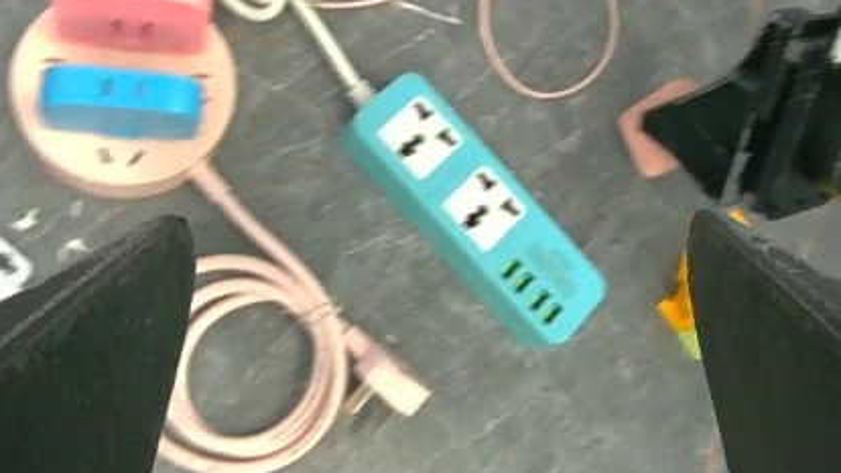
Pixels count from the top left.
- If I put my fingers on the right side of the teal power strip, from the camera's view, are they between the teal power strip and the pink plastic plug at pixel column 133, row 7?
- No.
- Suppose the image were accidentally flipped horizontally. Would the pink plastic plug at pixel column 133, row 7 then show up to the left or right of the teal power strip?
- Right.
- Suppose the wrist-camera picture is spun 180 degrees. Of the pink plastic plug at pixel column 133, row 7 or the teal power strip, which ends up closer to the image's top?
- The teal power strip.
